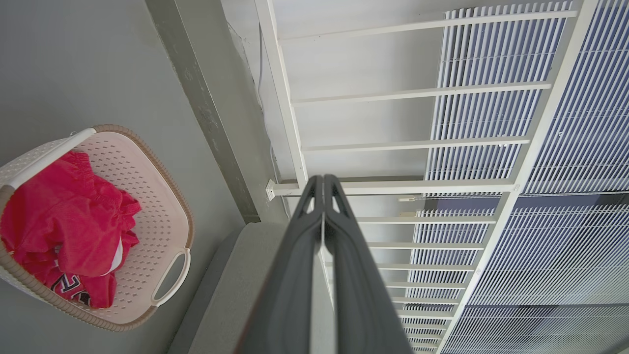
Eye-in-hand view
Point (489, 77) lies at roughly 73.0 centimetres from the camera.
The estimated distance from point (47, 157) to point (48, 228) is 11.1 centimetres.
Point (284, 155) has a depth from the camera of 116.5 centimetres.
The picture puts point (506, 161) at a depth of 88.3 centimetres.
